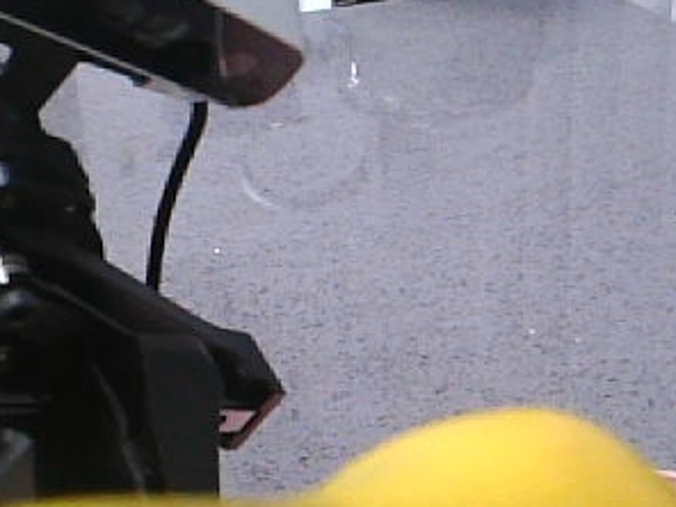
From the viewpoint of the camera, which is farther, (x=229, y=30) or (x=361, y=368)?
(x=361, y=368)

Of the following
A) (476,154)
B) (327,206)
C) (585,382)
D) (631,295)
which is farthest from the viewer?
(476,154)

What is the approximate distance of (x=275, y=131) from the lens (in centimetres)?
86.0

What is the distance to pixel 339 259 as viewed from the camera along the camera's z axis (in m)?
0.68

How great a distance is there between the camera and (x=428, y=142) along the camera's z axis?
829mm

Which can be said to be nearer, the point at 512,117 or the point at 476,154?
the point at 476,154

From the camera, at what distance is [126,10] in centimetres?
18.9

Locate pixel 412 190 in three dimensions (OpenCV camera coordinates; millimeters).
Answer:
(50, -42, 760)

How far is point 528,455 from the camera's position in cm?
9.2

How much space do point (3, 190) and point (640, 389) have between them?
1.404ft

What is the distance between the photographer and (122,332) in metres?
0.21

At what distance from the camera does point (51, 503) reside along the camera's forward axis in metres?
0.21

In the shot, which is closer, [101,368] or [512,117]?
[101,368]

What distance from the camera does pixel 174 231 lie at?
0.71 meters

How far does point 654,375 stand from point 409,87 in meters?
0.43

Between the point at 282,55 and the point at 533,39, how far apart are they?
0.86 meters

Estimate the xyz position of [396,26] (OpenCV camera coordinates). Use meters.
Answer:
(0.057, -0.222, 1.087)

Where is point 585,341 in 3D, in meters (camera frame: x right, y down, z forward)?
(0.129, 0.045, 0.593)

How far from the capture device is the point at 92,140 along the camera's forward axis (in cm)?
84.3

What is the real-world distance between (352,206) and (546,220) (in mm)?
126

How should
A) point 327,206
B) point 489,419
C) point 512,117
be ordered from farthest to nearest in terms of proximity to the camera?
1. point 512,117
2. point 327,206
3. point 489,419

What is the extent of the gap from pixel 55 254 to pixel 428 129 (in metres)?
0.68

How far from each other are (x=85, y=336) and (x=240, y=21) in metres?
0.06
